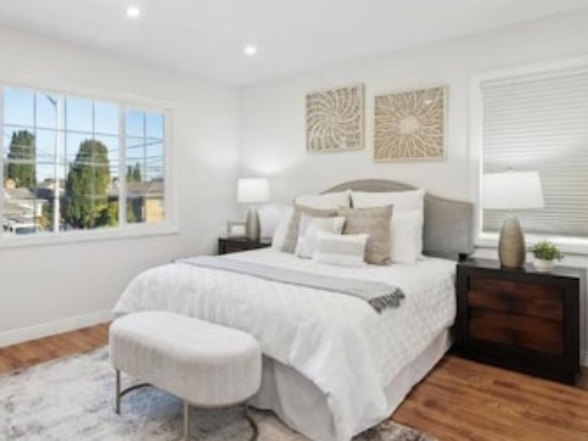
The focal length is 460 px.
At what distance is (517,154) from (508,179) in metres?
0.53

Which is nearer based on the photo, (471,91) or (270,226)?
(471,91)

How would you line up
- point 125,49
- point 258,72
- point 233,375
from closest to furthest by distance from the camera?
point 233,375 → point 125,49 → point 258,72

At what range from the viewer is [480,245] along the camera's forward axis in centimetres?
406

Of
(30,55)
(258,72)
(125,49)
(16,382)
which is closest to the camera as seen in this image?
(16,382)

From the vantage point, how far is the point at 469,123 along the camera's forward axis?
4.00 m

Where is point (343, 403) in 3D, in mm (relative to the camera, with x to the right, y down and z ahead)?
(193, 822, 2235)

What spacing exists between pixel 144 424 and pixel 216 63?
11.0ft

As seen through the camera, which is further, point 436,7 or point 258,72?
point 258,72

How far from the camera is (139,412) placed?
2456 millimetres

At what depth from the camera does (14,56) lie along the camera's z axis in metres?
3.12

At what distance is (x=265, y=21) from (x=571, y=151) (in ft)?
7.84

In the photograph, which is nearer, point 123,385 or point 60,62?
point 123,385

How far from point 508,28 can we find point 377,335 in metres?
2.72

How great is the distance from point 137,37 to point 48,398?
109 inches

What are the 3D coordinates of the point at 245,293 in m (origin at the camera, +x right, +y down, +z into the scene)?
(-0.30, 0.40, 2.59)

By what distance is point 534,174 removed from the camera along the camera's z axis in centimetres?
344

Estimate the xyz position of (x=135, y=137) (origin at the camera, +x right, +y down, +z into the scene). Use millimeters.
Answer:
(-1582, -826, 4245)

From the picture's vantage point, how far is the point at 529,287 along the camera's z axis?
3.37 m

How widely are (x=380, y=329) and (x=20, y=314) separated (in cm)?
269

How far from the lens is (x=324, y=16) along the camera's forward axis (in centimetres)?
336

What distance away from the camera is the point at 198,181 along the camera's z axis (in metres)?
4.86

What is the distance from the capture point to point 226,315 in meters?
2.57
